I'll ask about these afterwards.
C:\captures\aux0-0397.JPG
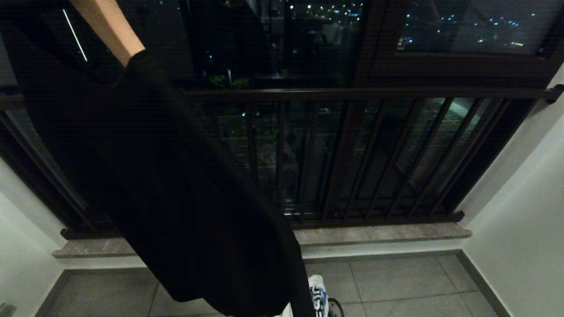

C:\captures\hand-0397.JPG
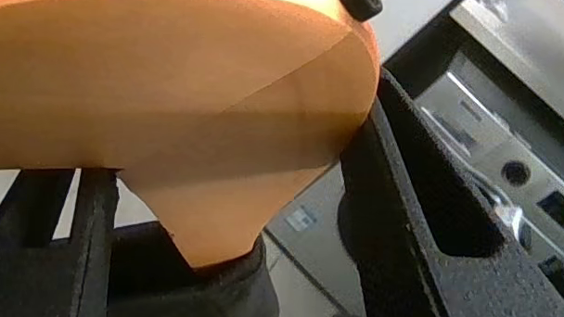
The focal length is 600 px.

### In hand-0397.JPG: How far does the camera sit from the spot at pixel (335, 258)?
approximately 1.82 m

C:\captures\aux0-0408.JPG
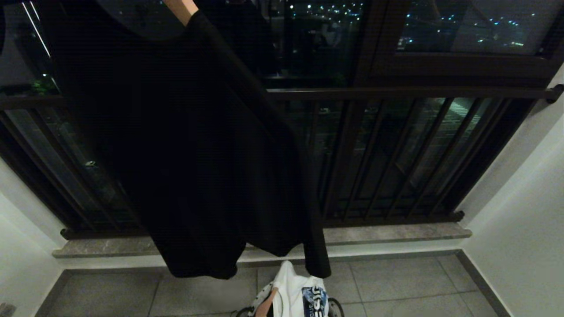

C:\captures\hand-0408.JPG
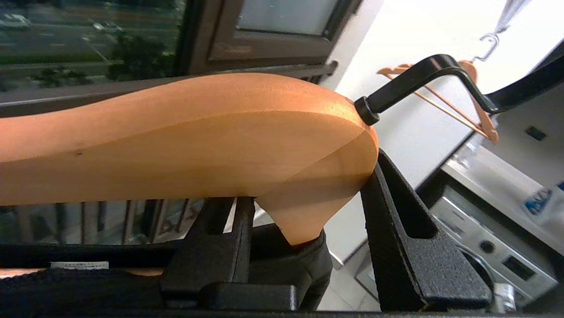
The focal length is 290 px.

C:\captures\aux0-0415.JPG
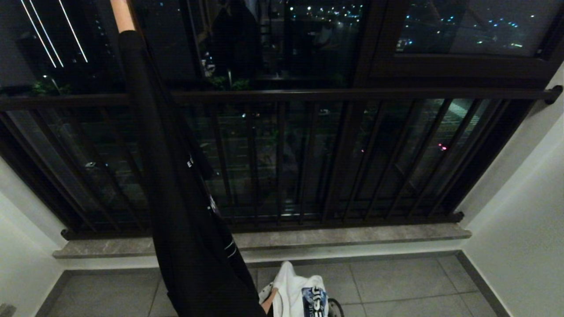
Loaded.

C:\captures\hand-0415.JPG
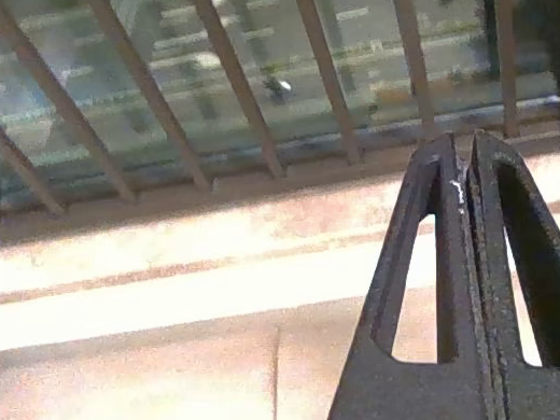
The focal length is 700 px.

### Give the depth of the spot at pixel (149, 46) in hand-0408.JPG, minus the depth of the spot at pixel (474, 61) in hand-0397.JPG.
-0.91 m

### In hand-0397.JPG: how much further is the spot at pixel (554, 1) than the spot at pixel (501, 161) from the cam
approximately 0.34 m

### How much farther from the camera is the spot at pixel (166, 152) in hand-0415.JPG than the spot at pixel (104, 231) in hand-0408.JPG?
0.28 m

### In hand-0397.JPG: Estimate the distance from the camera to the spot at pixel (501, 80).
approximately 1.58 m

